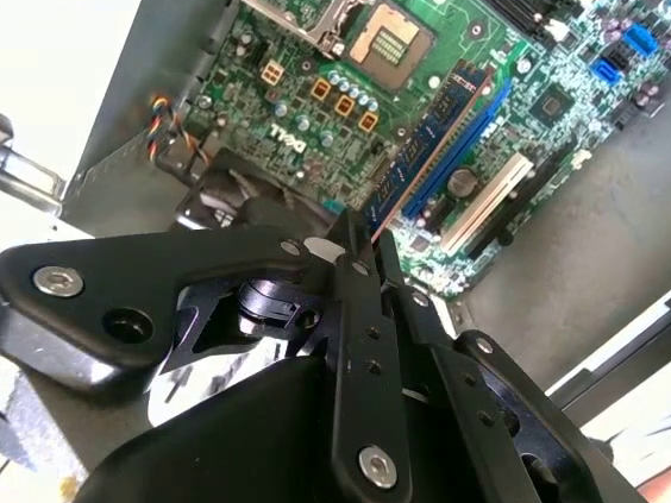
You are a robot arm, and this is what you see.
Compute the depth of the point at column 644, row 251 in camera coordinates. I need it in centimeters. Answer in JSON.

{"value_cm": 25.2}

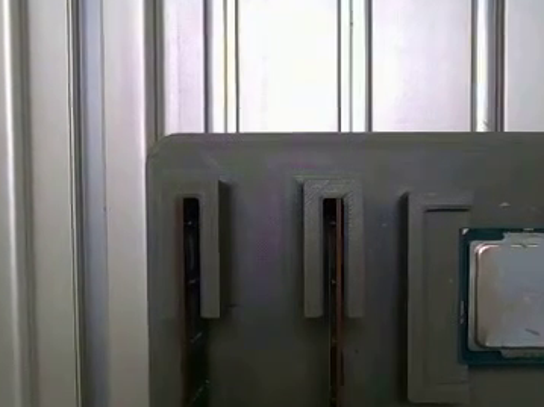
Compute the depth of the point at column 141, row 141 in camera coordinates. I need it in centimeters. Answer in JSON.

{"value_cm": 17.7}

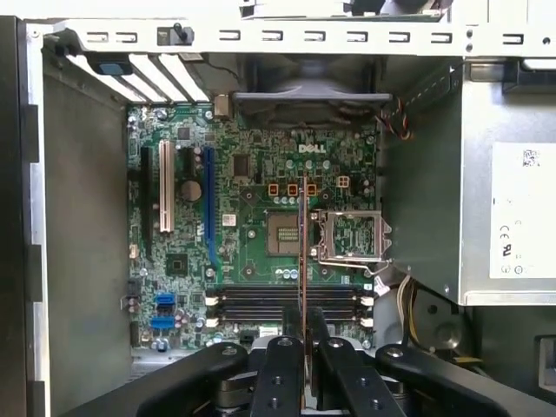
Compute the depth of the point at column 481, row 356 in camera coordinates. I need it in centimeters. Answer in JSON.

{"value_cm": 33.7}

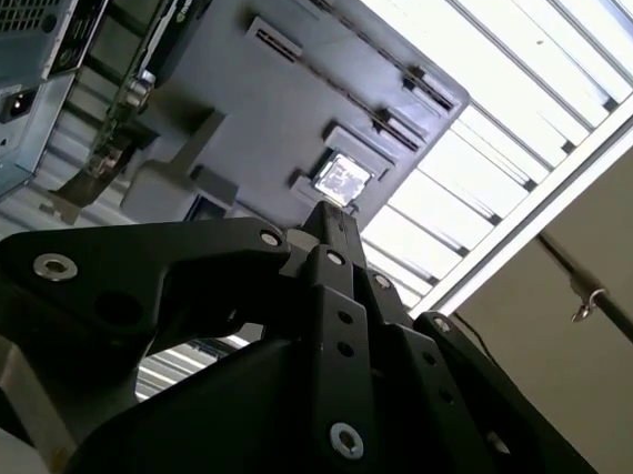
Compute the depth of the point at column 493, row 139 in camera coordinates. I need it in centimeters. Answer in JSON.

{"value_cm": 34.5}

